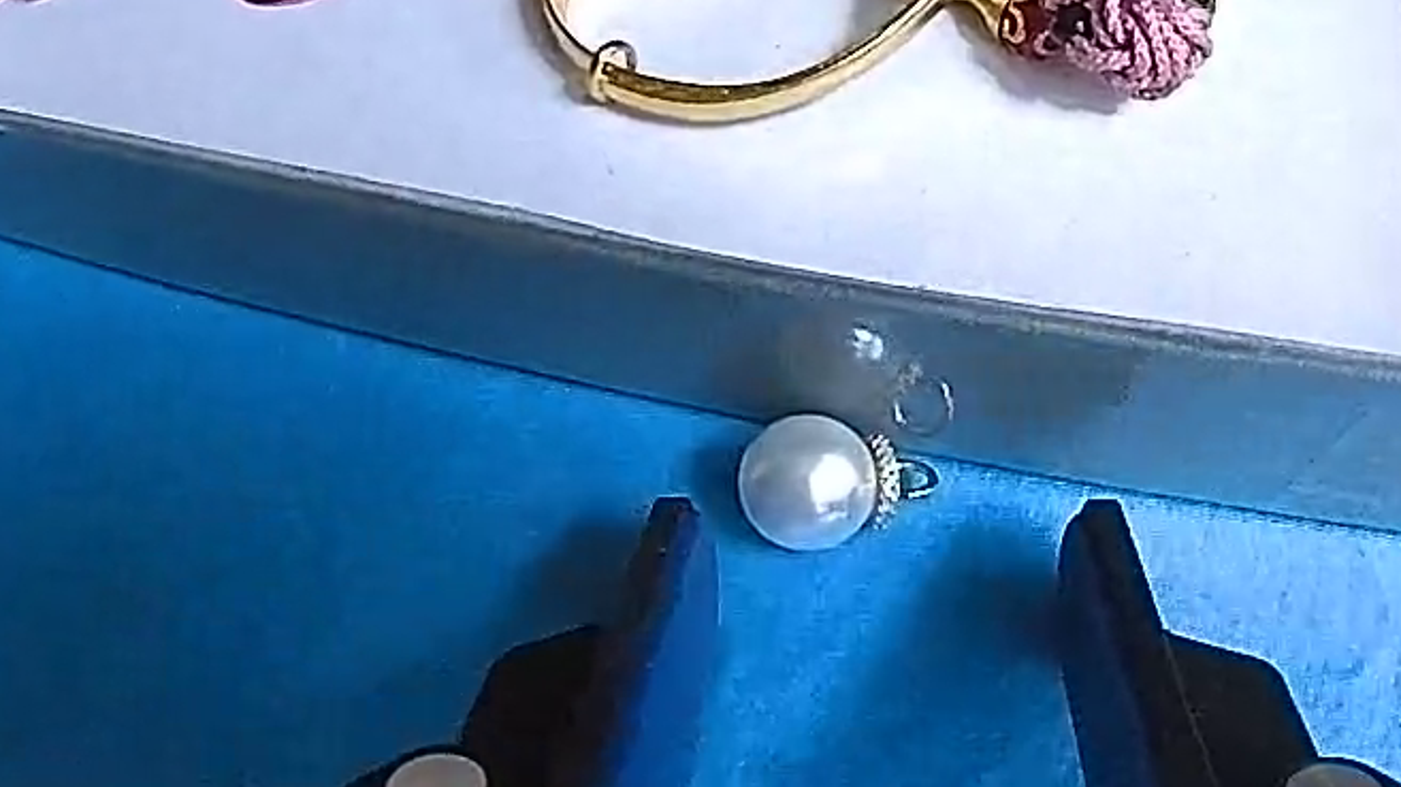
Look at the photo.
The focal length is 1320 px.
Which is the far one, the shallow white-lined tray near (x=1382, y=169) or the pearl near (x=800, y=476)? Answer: shallow white-lined tray
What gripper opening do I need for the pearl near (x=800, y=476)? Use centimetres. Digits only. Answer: 1.4
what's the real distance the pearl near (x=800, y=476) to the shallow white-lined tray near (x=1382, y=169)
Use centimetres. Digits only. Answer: 8.9
